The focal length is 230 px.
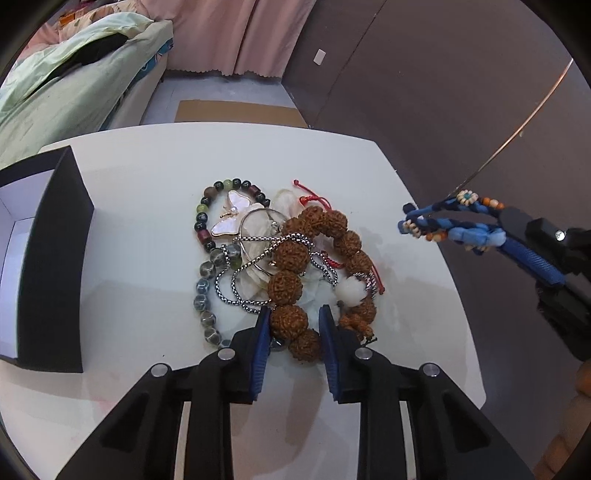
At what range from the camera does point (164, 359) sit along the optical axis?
97 millimetres

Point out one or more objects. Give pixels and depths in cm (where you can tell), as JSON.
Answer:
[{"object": "silver chain", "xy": [252, 261]}, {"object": "dark bead bracelet", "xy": [207, 221]}, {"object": "white table", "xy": [147, 206], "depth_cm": 13.2}, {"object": "butterfly pendant", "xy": [232, 221], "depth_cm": 14.6}, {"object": "red cord", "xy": [314, 197]}, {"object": "open black box", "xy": [55, 259]}]

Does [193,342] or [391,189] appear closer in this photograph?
[193,342]

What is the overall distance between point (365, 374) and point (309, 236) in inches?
3.52

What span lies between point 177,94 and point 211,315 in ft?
4.54

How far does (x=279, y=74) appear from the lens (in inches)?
47.94

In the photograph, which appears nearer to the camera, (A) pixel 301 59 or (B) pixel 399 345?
(B) pixel 399 345

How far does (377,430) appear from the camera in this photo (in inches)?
1.64

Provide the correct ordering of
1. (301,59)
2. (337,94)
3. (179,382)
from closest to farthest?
(179,382) → (337,94) → (301,59)

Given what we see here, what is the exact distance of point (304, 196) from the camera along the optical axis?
0.18 metres

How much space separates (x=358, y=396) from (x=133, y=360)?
4.41 inches

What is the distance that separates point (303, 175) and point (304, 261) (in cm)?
10.0

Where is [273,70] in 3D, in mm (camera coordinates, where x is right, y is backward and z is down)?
(-151, -1175, -1250)

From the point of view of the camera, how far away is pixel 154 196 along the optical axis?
13.7 cm

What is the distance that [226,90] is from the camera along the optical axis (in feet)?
3.50

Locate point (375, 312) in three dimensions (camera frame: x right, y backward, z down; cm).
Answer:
(5.0, -13.5, 3.7)

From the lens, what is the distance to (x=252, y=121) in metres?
0.96

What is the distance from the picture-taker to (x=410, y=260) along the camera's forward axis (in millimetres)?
191
